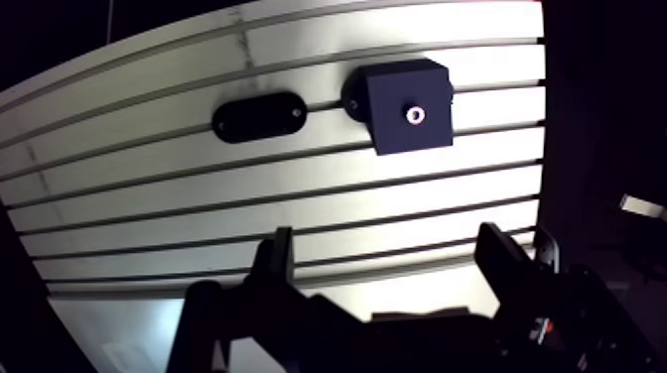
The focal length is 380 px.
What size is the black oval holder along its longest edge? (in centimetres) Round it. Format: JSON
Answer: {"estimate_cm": 11}
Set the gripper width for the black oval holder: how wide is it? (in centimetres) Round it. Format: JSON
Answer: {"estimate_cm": 5}
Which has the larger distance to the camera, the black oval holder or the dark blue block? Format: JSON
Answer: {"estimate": "black oval holder"}
